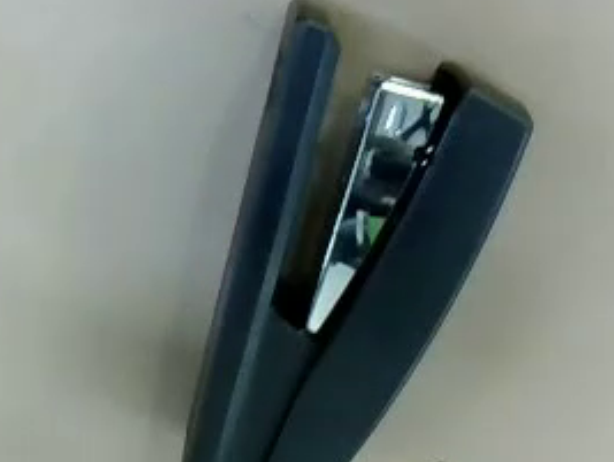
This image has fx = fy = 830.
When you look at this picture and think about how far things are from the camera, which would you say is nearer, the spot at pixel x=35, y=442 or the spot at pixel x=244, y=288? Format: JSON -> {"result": "spot at pixel x=244, y=288"}
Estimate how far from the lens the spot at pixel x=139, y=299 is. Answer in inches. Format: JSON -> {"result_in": 8.1}
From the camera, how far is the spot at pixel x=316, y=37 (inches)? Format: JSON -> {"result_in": 6.1}
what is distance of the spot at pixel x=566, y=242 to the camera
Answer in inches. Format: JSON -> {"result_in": 7.9}
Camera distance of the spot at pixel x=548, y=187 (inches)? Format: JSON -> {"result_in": 7.7}
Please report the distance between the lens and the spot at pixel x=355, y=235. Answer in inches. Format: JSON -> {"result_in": 7.0}
